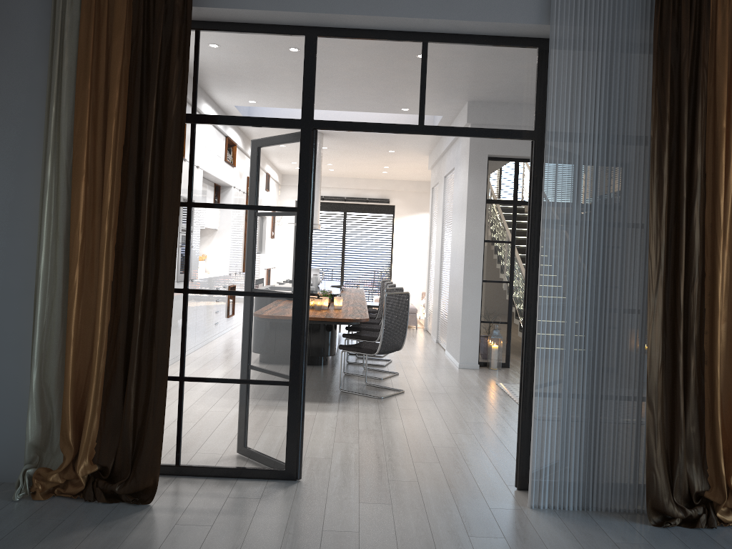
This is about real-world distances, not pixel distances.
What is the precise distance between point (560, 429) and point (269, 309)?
179 cm

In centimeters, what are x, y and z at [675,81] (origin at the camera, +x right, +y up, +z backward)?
(170, 97, -348)

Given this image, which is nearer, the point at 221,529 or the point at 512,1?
the point at 221,529

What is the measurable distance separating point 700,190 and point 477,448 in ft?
7.60

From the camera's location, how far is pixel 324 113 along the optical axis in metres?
3.77

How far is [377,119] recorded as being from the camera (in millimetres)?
3776

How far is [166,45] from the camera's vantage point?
346 centimetres

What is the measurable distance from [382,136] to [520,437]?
7390 millimetres

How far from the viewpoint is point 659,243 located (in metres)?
3.40

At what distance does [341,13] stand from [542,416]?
2.52 metres

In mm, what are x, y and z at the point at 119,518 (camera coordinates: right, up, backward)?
(-1223, -1291, -3138)

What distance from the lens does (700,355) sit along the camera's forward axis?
137 inches

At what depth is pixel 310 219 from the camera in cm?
375

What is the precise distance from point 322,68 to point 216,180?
3.02ft

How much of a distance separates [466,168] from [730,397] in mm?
5083

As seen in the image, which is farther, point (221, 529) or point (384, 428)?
point (384, 428)

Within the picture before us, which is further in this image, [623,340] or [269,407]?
[269,407]

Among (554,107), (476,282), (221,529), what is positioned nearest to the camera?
(221,529)

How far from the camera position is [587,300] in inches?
138

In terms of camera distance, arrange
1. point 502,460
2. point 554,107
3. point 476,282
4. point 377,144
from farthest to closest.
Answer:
point 377,144, point 476,282, point 502,460, point 554,107

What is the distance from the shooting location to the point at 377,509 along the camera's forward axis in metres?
3.40

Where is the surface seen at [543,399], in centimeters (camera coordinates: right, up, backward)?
(99, -79, -354)

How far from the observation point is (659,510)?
11.0 ft
